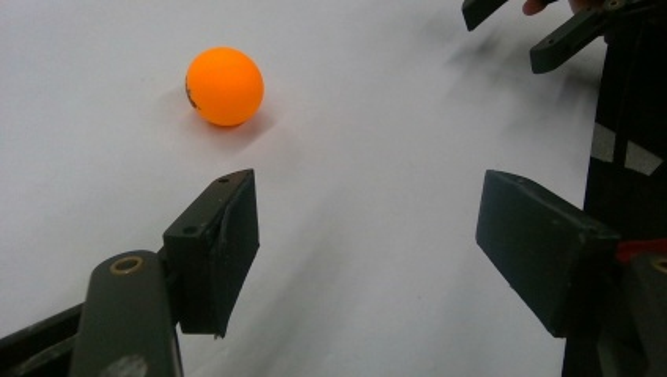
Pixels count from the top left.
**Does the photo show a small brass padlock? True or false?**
False

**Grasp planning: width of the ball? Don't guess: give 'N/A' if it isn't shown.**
0.038 m

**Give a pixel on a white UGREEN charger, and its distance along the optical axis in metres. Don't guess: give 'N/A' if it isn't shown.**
N/A

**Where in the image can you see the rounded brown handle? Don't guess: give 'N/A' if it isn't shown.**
N/A

